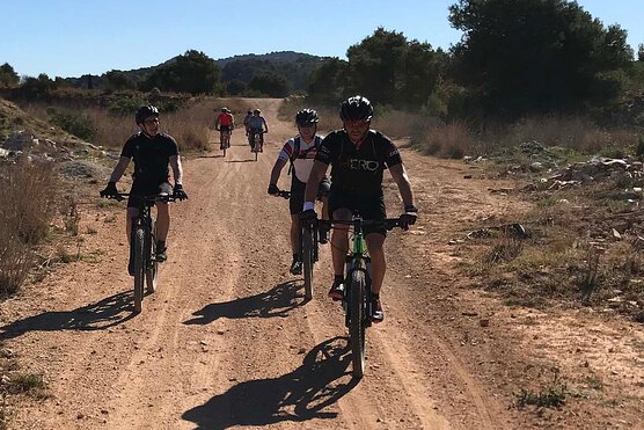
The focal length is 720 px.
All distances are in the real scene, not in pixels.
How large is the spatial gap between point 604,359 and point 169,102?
52.1 meters

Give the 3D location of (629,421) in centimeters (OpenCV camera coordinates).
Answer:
(199, 134, 475)

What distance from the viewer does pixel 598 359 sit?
5892 millimetres

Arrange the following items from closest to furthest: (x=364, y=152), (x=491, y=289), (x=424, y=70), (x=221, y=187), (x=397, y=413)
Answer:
(x=397, y=413)
(x=364, y=152)
(x=491, y=289)
(x=221, y=187)
(x=424, y=70)

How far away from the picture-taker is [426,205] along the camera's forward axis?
1427 centimetres

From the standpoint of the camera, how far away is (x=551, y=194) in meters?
14.2

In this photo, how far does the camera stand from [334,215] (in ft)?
19.7

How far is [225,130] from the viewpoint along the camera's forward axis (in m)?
25.6

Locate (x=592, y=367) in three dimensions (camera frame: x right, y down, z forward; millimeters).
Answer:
(2115, 1196, 5725)

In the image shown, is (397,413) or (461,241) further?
(461,241)

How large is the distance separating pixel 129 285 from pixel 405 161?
15706mm

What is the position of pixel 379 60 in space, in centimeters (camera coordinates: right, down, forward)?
(414, -1113, 5227)

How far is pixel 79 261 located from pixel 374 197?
483 centimetres

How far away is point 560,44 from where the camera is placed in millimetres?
32836

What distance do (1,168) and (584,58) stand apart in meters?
29.5

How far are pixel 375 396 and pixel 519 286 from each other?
3.37 metres

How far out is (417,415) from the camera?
4.96m

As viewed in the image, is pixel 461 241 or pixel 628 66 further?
pixel 628 66

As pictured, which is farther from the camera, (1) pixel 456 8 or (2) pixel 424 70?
(2) pixel 424 70

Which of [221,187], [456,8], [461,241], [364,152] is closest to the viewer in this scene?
[364,152]

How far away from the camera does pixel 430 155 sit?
80.5 ft

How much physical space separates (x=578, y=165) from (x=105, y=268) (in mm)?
11130

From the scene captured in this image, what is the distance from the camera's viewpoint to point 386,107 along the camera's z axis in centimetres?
4437
